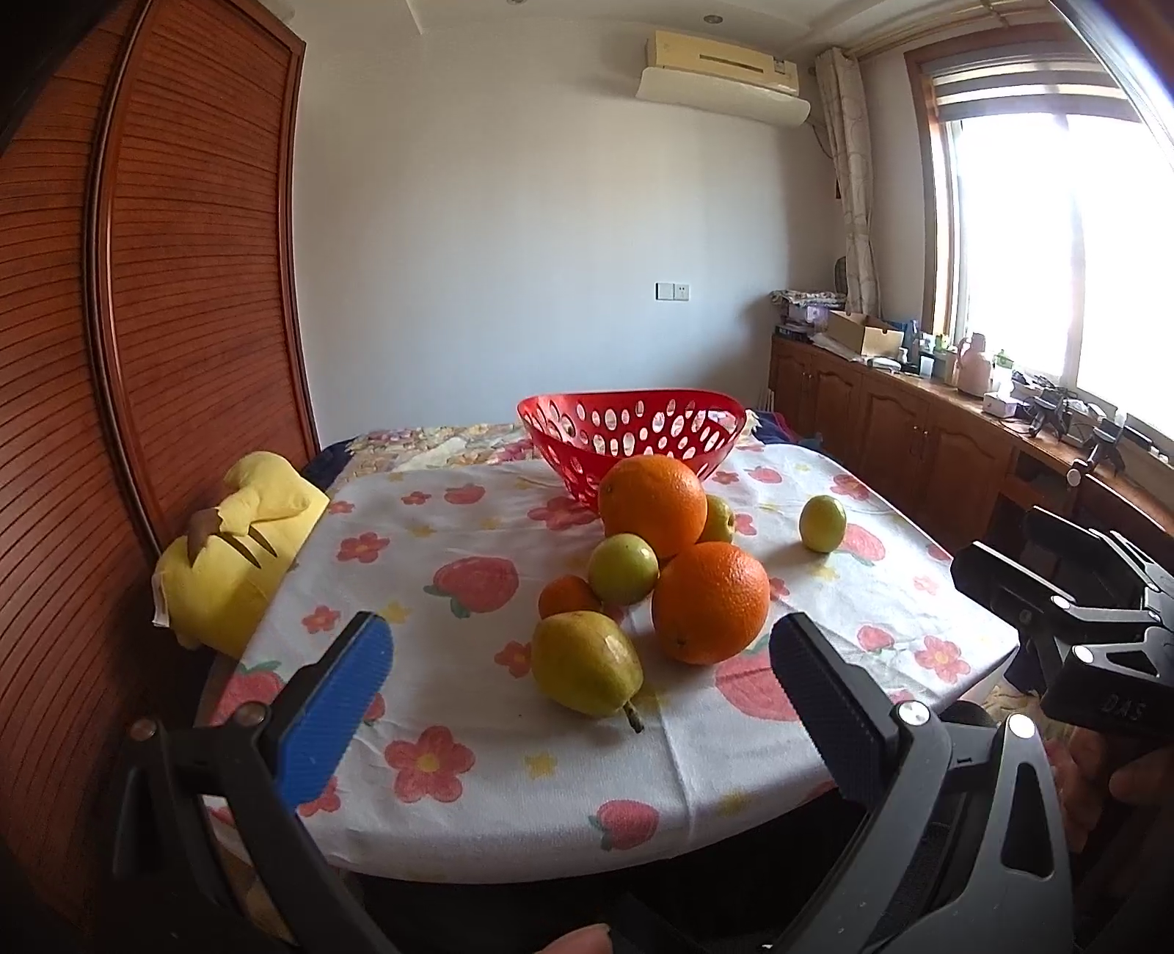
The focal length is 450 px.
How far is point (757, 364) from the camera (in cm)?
229.5
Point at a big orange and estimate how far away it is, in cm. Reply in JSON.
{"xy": [711, 597], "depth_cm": 25.6}
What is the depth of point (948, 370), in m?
1.311
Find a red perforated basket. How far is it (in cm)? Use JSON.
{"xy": [588, 432], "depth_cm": 57.2}
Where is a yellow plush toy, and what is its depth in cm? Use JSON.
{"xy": [218, 577], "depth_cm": 43.3}
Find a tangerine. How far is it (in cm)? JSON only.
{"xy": [569, 594], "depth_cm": 29.9}
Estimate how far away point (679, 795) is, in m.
0.200
